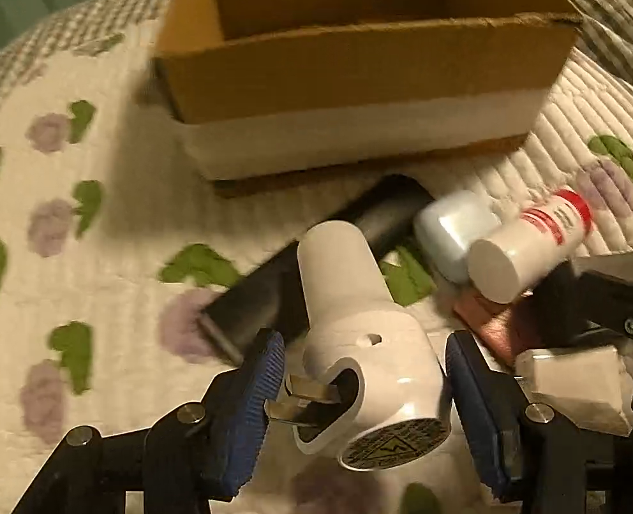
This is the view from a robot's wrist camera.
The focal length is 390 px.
1. depth of point (341, 297)
(in millimeters)
130
2. Looking at this photo, what's the depth of point (435, 317) in millimeters?
193
3. Point (307, 238) is how far from the open cardboard box near (353, 77) in millimeters?
75
